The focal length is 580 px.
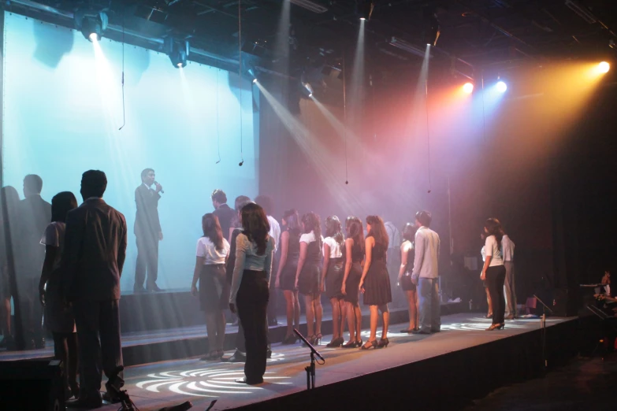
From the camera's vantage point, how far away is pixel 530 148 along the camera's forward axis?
1317 cm

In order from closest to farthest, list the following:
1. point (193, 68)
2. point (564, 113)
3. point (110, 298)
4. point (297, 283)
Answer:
point (110, 298) → point (297, 283) → point (193, 68) → point (564, 113)

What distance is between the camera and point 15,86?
7.57 m

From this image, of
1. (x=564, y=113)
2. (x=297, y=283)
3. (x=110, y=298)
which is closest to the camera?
(x=110, y=298)

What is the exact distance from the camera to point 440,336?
25.0 feet

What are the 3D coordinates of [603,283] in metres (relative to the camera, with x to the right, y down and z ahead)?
(5.36, 1.41, 10.60)

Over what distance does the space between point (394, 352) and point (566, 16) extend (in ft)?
24.9

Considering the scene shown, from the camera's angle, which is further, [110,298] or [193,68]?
[193,68]

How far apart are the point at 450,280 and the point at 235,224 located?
271 inches

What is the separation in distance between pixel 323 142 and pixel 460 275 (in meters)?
3.93

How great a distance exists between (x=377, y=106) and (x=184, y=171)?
563 cm

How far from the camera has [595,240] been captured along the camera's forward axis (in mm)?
12516

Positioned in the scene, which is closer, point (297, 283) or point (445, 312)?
point (297, 283)

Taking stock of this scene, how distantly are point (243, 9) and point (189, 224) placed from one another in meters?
3.63

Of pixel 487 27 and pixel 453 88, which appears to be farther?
pixel 453 88

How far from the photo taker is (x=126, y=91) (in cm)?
893

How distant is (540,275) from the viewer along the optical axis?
504 inches

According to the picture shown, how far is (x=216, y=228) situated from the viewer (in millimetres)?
6031

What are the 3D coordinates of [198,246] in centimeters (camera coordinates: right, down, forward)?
(-113, 42, 604)

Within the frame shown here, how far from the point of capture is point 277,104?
10898mm

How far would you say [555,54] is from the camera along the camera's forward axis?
463 inches

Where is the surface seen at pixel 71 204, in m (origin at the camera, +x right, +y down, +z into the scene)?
(-1.77, -0.01, 4.37)

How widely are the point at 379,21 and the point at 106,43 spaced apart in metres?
4.40
